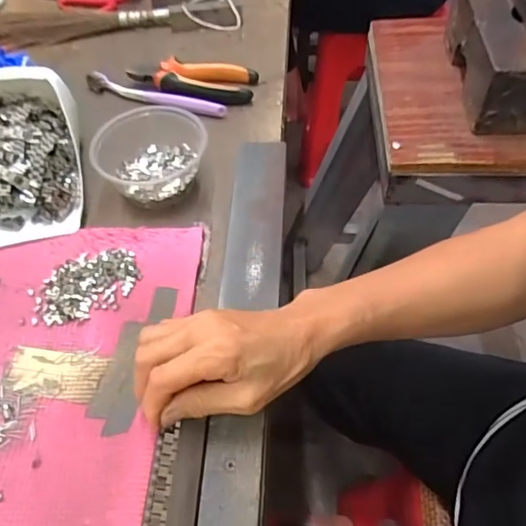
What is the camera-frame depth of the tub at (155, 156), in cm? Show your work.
Edge pixels: (88, 150), (205, 150)
Actual size across the view: about 11.3 cm
Size in pixels = 205 - 88 = 117 px
Focal length: about 500 px
Distance from the camera = focal length * actual size / size in pixels = 500 * 11.3 / 117 = 48.3 cm
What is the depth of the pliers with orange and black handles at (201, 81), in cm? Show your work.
Edge pixels: (127, 71), (252, 99)
Actual size across the view: about 14.9 cm
Size in pixels = sqrt((252 - 127)^2 + (99 - 71)^2) = 128 px
Distance from the camera = focal length * actual size / size in pixels = 500 * 14.9 / 128 = 58.2 cm
